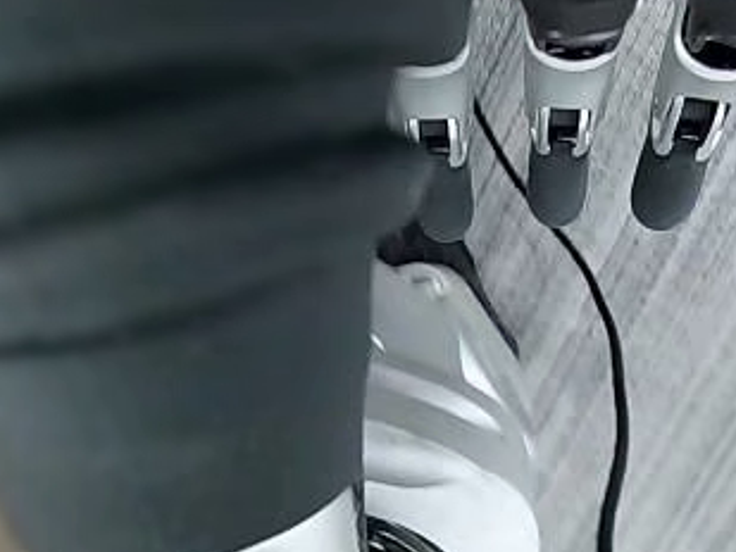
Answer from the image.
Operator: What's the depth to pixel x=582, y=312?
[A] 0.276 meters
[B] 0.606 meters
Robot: [B] 0.606 meters
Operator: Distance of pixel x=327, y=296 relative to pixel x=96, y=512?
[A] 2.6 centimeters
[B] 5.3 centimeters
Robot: [A] 2.6 centimeters
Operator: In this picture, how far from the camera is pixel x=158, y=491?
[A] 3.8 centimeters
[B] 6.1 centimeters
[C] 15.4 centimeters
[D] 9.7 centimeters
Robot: [B] 6.1 centimeters
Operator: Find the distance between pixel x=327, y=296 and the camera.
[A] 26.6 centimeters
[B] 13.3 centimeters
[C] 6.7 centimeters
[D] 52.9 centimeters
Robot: [C] 6.7 centimeters
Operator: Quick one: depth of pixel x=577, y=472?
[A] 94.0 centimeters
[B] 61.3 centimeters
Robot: [B] 61.3 centimeters
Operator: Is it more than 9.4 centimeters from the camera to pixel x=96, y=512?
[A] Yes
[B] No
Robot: [B] No
